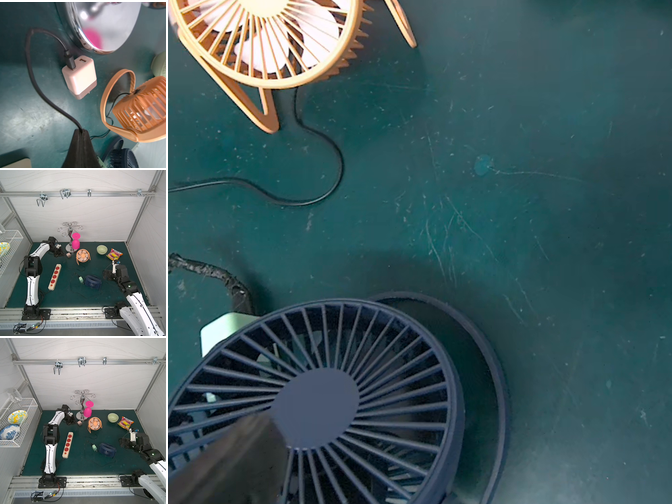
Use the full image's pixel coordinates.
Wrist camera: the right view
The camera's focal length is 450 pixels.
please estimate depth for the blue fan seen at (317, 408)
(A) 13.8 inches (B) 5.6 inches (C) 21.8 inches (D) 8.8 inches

D

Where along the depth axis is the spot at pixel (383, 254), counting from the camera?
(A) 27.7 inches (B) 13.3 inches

B

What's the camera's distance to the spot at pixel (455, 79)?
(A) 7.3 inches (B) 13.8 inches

B

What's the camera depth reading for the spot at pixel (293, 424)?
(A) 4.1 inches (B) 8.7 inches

B

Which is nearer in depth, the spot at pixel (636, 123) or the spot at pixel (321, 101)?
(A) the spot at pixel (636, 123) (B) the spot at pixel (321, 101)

A

